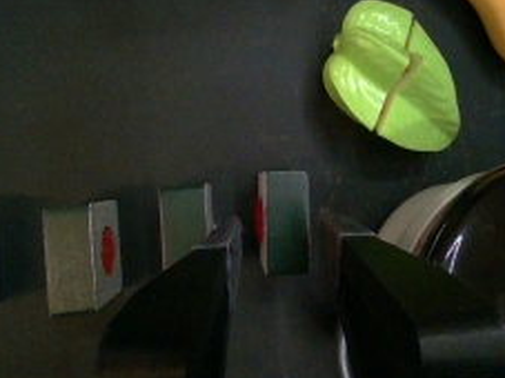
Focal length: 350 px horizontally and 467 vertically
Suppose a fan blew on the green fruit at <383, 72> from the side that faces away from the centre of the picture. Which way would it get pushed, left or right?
left
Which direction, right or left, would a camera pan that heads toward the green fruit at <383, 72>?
right
